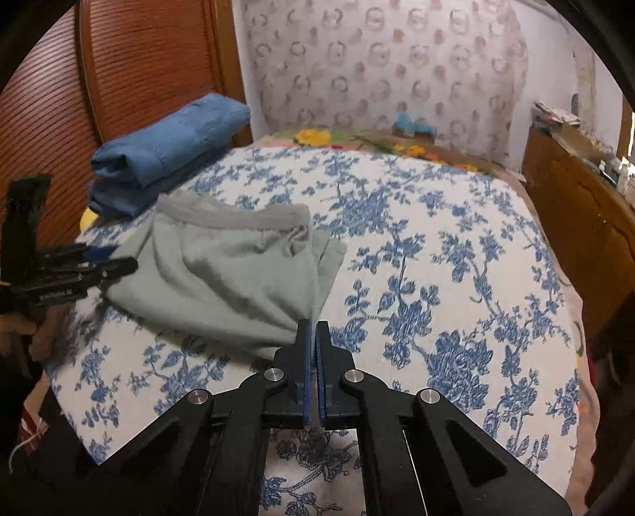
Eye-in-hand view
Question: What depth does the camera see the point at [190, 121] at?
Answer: Close to 32.4 cm.

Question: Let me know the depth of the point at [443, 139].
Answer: 154.8 cm, roughly.

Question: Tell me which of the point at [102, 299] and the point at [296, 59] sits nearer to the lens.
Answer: The point at [102, 299] is nearer the lens.

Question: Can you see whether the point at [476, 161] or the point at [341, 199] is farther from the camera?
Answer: It would be the point at [476, 161].

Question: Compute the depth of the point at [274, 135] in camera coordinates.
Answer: 129.3 cm from the camera.

